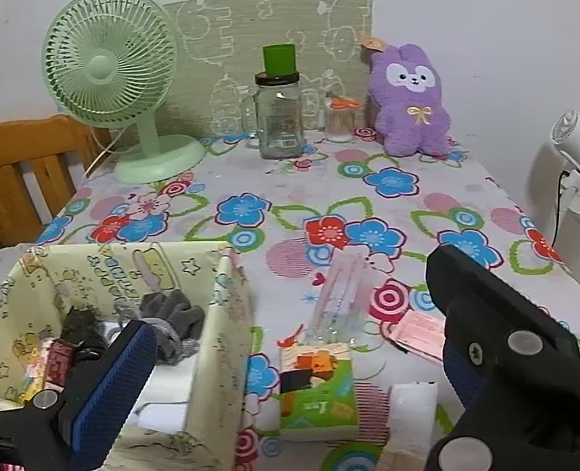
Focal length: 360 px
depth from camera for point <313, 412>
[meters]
0.219 meters
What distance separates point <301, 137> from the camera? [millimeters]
577 millimeters
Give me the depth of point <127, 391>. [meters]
0.091 meters
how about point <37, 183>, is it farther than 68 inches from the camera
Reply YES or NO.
NO
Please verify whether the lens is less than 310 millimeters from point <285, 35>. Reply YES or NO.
NO
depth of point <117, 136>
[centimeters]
69.5 centimeters
